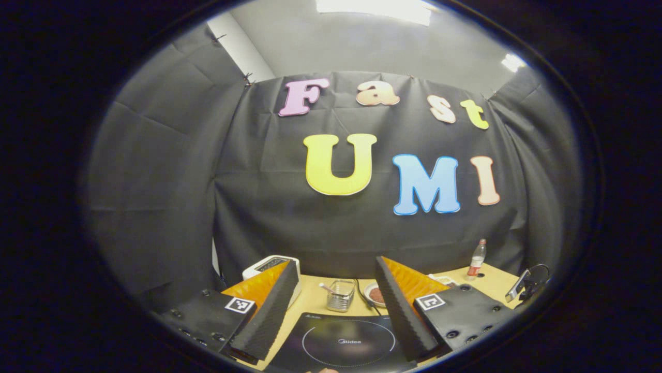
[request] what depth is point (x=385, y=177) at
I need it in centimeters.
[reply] 71.8 centimeters.
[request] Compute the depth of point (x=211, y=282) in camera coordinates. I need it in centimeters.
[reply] 54.6 centimeters.
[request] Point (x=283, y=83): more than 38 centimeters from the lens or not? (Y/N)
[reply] Y.
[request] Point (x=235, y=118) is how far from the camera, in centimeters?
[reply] 82.6 centimeters.
